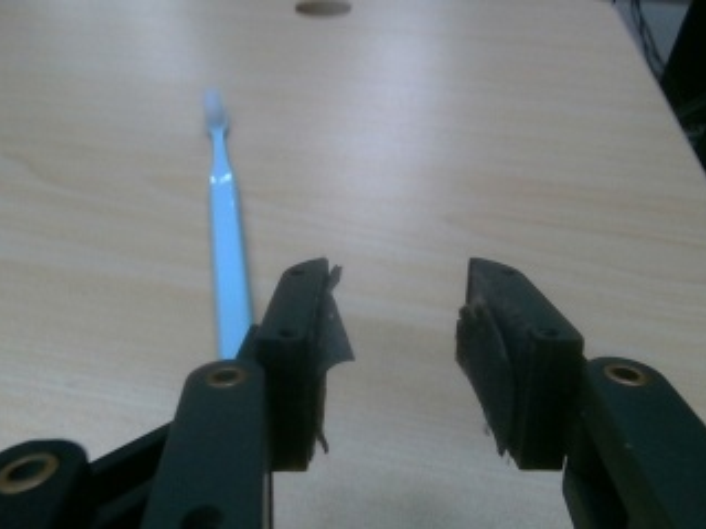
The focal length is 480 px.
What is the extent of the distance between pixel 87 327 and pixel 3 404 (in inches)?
1.36

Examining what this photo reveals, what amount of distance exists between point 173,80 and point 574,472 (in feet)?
1.07

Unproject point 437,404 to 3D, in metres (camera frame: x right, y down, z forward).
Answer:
(0.028, 0.046, 0.157)

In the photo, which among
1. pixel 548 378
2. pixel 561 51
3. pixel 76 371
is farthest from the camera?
pixel 561 51

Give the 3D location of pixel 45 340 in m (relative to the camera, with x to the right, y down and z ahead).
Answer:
(-0.110, 0.027, 0.171)

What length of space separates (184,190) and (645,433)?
219mm

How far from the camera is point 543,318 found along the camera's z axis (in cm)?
7.6

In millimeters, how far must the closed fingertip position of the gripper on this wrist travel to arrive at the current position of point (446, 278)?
88

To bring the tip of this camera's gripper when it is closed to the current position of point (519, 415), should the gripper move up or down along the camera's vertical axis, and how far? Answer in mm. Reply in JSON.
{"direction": "down", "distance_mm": 17}

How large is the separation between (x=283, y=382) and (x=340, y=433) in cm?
8.5

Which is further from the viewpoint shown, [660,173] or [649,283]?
[660,173]

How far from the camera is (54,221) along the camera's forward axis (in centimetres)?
21.7

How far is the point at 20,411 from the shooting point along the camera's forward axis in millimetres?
153

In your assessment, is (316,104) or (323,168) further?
(316,104)

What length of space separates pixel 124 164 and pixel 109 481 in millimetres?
221

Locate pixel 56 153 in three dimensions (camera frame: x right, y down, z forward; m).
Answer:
(-0.158, -0.060, 0.255)

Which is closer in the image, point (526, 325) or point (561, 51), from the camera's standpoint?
point (526, 325)

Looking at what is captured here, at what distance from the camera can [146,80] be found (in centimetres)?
31.6

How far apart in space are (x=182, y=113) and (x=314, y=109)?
79mm

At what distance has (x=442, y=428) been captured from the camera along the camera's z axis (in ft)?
0.50

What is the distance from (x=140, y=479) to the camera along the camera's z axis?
64mm

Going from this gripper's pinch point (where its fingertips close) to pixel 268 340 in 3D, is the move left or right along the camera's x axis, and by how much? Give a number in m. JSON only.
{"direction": "left", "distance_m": 0.022}

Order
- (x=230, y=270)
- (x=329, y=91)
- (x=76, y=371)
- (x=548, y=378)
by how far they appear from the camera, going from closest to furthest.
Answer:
1. (x=548, y=378)
2. (x=76, y=371)
3. (x=230, y=270)
4. (x=329, y=91)

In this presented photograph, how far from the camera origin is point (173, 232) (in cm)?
21.2

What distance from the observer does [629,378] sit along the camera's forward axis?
68 millimetres

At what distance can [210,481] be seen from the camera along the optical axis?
5.0 cm

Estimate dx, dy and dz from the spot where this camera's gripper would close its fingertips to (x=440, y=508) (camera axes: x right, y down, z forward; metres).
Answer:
(0.015, 0.062, 0.022)
